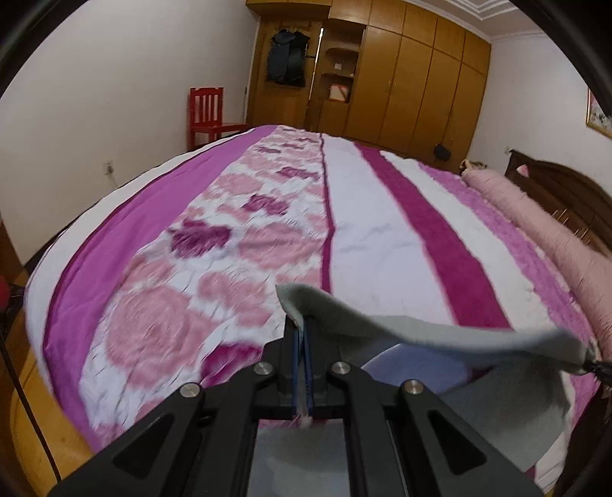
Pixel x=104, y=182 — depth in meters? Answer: 1.12 metres.
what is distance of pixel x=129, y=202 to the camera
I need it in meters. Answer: 0.36 metres.
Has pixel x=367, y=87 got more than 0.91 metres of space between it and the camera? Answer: Yep.
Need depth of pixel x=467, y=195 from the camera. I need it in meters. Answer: 0.98 metres.
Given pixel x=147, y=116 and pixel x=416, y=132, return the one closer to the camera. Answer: Pixel x=147, y=116.
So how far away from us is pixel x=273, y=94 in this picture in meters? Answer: 2.73 metres.
